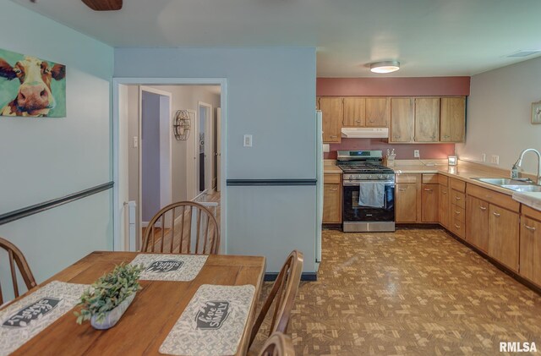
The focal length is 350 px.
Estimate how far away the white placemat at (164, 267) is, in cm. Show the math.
Edge pixels: (130, 263), (204, 265)
True size ≈ 36.1 cm
Size in the image = √((204 − 130)² + (265 − 263)²) = 74 px
Depth = focal length × true size / size in the image = 350 × 36.1 / 74 = 170.7 cm
